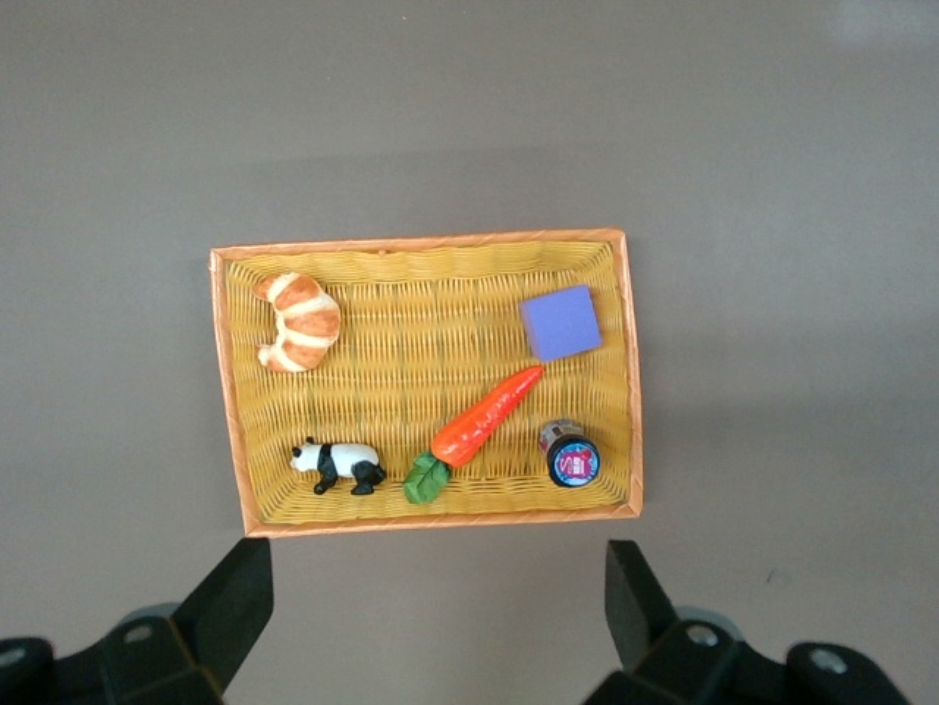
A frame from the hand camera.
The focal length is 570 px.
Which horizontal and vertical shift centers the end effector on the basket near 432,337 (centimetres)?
left: 3.5, then up: 4.7

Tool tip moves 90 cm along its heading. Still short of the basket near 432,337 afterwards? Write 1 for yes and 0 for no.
0

